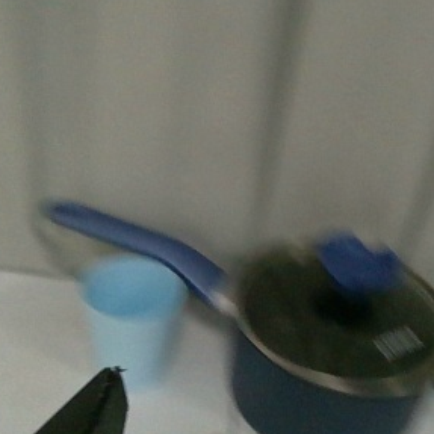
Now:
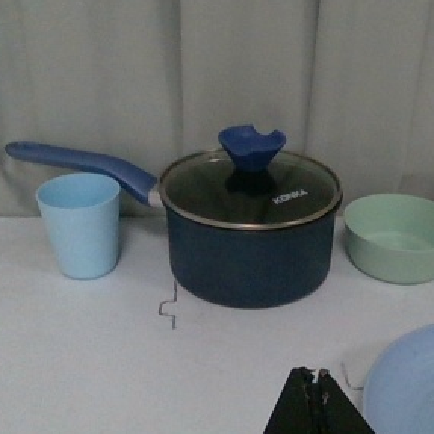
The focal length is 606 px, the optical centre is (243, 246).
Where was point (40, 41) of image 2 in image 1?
[105, 94]
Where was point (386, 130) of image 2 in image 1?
out of view
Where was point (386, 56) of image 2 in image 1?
out of view
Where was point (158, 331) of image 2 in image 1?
out of view
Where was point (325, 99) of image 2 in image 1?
out of view
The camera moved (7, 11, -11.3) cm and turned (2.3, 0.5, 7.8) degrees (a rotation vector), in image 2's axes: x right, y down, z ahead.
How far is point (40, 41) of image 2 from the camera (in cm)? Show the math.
In image 1: (105, 94)
Lens distortion: small
Without the rotation = (105, 94) rotated by (-2.3, -0.5, -7.8) degrees = (83, 140)
Shift in y = 140 − 41 = 99 px
Pixels from centre = 140 − 246 = -106 px
Depth = (focal length × move down − pixels from centre × move ahead) / shift = (606 × 11 − (-106) × (-11.3)) / 99 = (6666 − 1197.8) / 99 = 5468.2 / 99 = 55.2 cm
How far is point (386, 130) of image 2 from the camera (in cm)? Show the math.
In image 1: out of view, so can't triangulate
Estimated depth ≈ 61.4 cm
